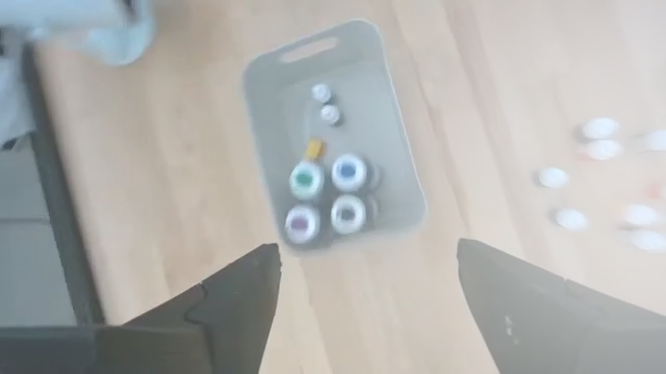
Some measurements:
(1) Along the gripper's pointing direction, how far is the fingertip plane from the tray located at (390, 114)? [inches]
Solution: ~10.5 inches
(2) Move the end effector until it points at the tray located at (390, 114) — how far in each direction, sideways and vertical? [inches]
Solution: 1.9 inches right and 0.4 inches up
